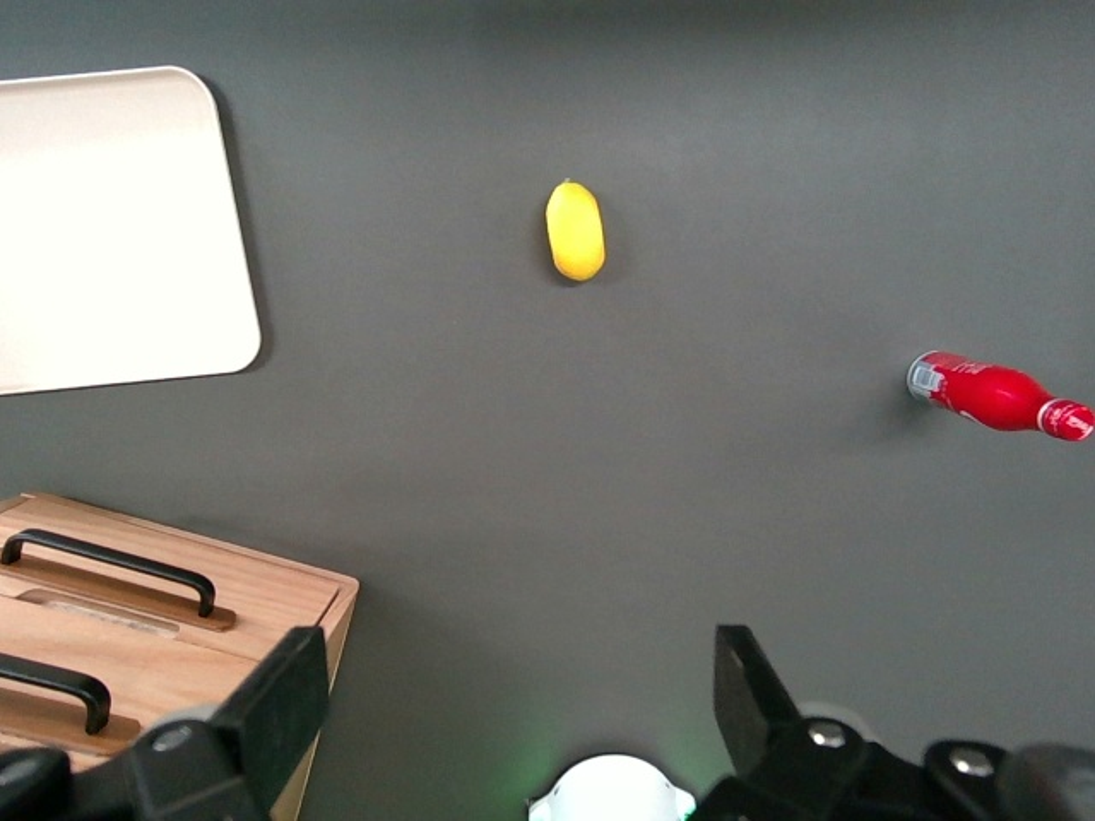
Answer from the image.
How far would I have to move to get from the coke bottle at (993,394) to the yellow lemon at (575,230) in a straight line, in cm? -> 36.0 centimetres or so.
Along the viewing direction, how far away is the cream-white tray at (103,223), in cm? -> It's roughly 57.8 centimetres from the lens.
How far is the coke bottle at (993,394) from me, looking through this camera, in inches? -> 20.5 inches from the camera.
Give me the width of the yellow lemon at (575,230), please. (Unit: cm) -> Around 5.1 centimetres across.
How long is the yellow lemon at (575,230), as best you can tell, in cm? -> Best guess, 8.6 centimetres.
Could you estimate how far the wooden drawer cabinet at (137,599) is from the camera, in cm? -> Around 52.8 centimetres.
